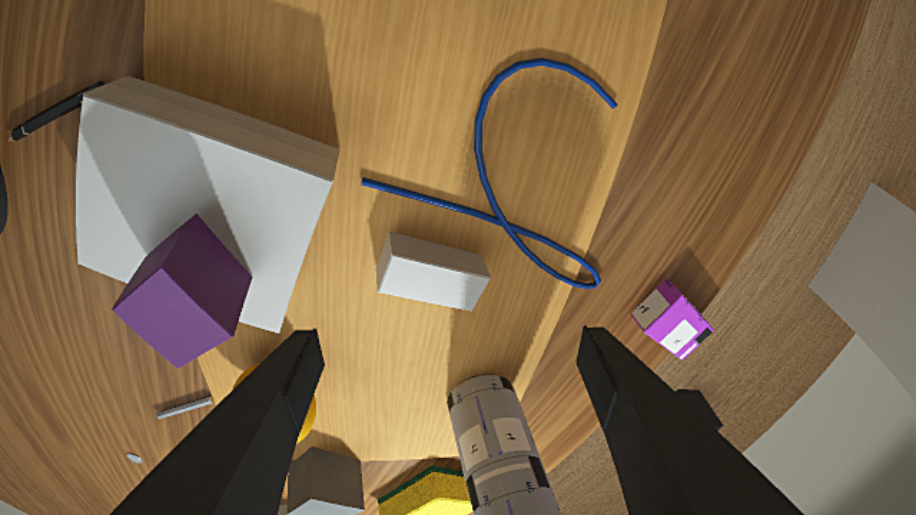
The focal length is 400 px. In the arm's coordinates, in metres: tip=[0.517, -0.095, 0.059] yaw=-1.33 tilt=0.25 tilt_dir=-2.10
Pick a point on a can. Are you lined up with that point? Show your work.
Can: at (498, 449)
Spot straight below the gripper: (414, 204)
Offset right in the picture ~ 0.035 m
Offset up in the picture ~ -0.138 m
Picture right, in the arm's axes = (cos(yaw), sin(yaw)) = (cos(-1.33), sin(-1.33)) = (0.238, -0.971)
Picture up, in the arm's axes = (-sin(yaw), cos(yaw)) = (0.971, 0.238)
Move = offset right * picture right + offset up * picture up = 0.035 * (0.238, -0.971) + (-0.138) * (0.971, 0.238) = (-0.126, -0.067) m
New position = tip + move = (0.517, -0.095) + (-0.126, -0.067) = (0.391, -0.162) m
Distance to move = sqrt((-0.126)**2 + (-0.067)**2) = 0.143 m
Lined up (within 0.02 m)? 0.143 >= 0.02, so no
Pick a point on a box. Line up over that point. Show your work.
Box: at (201, 170)
Spot straight below the gripper: (414, 204)
Offset right in the picture ~ -0.085 m
Offset up in the picture ~ 0.045 m
Picture right, in the arm's axes = (cos(yaw), sin(yaw)) = (cos(-1.33), sin(-1.33)) = (0.238, -0.971)
Picture up, in the arm's axes = (-sin(yaw), cos(yaw)) = (0.971, 0.238)
Move = offset right * picture right + offset up * picture up = -0.085 * (0.238, -0.971) + 0.045 * (0.971, 0.238) = (0.023, 0.093) m
New position = tip + move = (0.517, -0.095) + (0.023, 0.093) = (0.540, -0.002) m
Distance to move = sqrt(0.023**2 + 0.093**2) = 0.096 m
Lined up before moving (within 0.02 m)? 0.096 >= 0.02, so no
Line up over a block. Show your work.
Block: at (431, 272)
Spot straight below the gripper: (414, 204)
Offset right in the picture ~ 0.005 m
Offset up in the picture ~ -0.027 m
Picture right, in the arm's axes = (cos(yaw), sin(yaw)) = (cos(-1.33), sin(-1.33)) = (0.238, -0.971)
Picture up, in the arm's axes = (-sin(yaw), cos(yaw)) = (0.971, 0.238)
Move = offset right * picture right + offset up * picture up = 0.005 * (0.238, -0.971) + (-0.027) * (0.971, 0.238) = (-0.025, -0.011) m
New position = tip + move = (0.517, -0.095) + (-0.025, -0.011) = (0.492, -0.106) m
Distance to move = sqrt((-0.025)**2 + (-0.011)**2) = 0.027 m
Lined up before moving (within 0.02 m)? 0.027 >= 0.02, so no
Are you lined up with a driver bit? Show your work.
Driver bit: at (185, 406)
Spot straight below the gripper: (414, 204)
Offset right in the picture ~ -0.194 m
Offset up in the picture ~ -0.144 m
Picture right, in the arm's axes = (cos(yaw), sin(yaw)) = (cos(-1.33), sin(-1.33)) = (0.238, -0.971)
Picture up, in the arm's axes = (-sin(yaw), cos(yaw)) = (0.971, 0.238)
Move = offset right * picture right + offset up * picture up = -0.194 * (0.238, -0.971) + (-0.144) * (0.971, 0.238) = (-0.186, 0.154) m
New position = tip + move = (0.517, -0.095) + (-0.186, 0.154) = (0.331, 0.059) m
Distance to move = sqrt((-0.186)**2 + 0.154**2) = 0.241 m
Lined up (within 0.02 m)? 0.241 >= 0.02, so no
